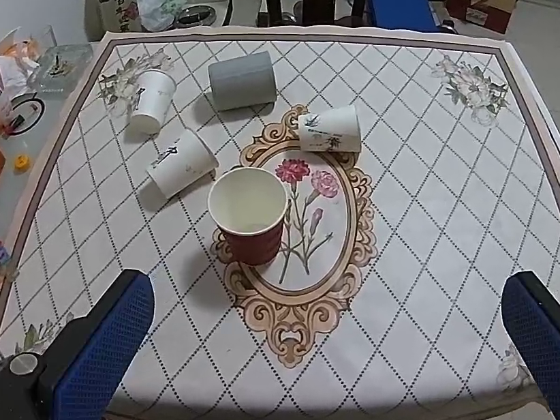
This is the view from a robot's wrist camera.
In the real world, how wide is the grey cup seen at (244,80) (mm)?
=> 99
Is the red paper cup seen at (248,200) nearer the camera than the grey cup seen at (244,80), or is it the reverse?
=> red paper cup
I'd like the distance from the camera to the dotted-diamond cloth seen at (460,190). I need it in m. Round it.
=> 0.60
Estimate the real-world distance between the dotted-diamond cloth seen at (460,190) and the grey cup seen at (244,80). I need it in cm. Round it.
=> 37
